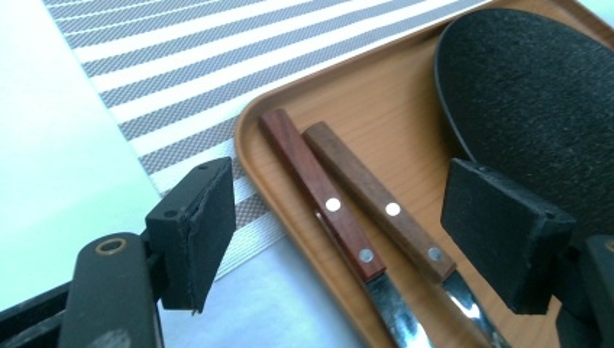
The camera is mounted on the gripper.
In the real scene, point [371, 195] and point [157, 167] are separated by one hundred six millimetres, point to point.
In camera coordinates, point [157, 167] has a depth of one hundred fifty-four millimetres.
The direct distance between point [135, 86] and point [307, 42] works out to one hundred fifteen millimetres.
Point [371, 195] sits one hundred fifty-four millimetres from the camera.
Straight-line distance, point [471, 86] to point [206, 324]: two hundred seven millimetres.
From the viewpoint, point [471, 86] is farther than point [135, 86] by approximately thirty-four millimetres.
